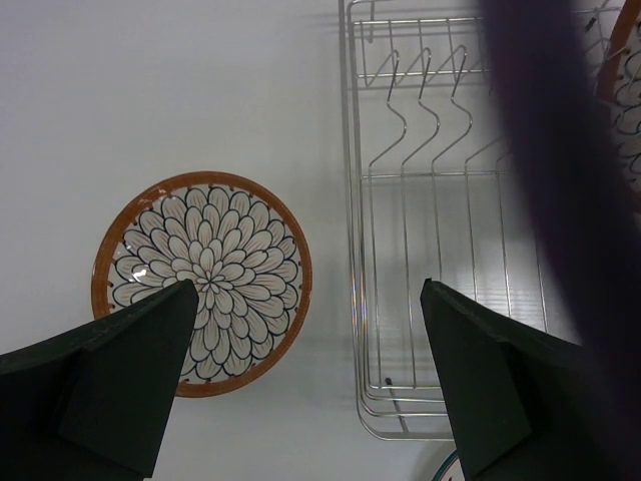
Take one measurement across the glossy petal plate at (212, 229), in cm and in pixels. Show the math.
Real size ≈ 20.3 cm
Edges: (130, 204), (285, 351)
Apparent size = √((285 − 130)² + (351 − 204)²) = 214 px
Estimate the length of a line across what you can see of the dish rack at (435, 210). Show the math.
Real size ≈ 17.2 cm
Edges: (348, 222), (522, 214)
Apparent size = √((522 − 348)² + (222 − 214)²) = 174 px
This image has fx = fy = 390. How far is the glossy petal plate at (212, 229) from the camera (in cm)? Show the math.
Depth = focal length × real size ÷ apparent size = 390 × 20.3 ÷ 214 = 37.0 cm
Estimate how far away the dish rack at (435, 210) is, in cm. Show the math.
Depth = focal length × real size ÷ apparent size = 390 × 17.2 ÷ 174 = 38.6 cm
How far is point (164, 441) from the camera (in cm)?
36.0
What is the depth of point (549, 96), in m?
0.407
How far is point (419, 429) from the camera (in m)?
0.353
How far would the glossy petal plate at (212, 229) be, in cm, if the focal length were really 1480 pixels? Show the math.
Depth = focal length × real size ÷ apparent size = 1480 × 20.3 ÷ 214 = 140.4 cm
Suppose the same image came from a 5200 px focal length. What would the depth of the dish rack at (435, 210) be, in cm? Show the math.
Depth = focal length × real size ÷ apparent size = 5200 × 17.2 ÷ 174 = 514.0 cm
